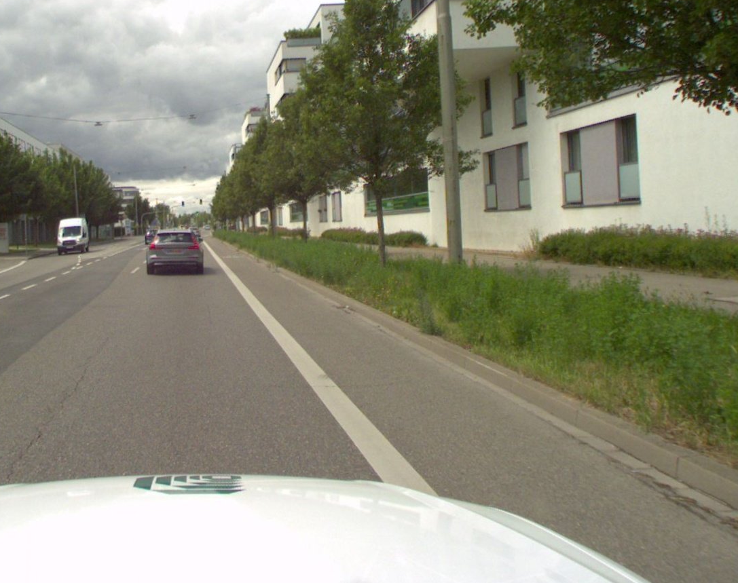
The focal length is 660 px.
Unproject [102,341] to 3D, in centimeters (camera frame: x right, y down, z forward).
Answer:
(-350, 70, 825)

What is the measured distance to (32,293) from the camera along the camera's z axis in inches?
585

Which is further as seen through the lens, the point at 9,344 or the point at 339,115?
the point at 339,115

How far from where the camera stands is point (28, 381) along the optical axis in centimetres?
601

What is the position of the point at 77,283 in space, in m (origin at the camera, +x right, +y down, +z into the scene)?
(-8.31, -0.12, 17.61)

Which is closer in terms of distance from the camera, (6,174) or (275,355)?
(275,355)

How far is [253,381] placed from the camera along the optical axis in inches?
255

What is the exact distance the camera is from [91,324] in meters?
9.59

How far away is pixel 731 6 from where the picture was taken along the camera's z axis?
18.9 feet

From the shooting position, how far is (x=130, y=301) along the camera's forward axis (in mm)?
12855

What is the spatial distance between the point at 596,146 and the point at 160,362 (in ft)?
56.4

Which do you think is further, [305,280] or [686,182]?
[686,182]

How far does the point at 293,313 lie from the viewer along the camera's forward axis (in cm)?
1145

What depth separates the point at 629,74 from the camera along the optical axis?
24.2 feet

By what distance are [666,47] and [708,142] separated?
11.2 meters

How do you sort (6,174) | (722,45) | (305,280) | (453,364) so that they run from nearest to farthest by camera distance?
(722,45)
(453,364)
(305,280)
(6,174)

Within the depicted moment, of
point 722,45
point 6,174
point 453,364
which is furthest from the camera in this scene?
point 6,174

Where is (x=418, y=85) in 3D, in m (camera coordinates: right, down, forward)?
(1.06, -4.99, 16.70)

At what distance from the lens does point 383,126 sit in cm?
1745

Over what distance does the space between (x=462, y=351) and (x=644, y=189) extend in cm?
1333

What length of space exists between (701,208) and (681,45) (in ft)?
38.1

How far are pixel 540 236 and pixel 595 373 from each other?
1644 centimetres

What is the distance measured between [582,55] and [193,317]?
658 centimetres
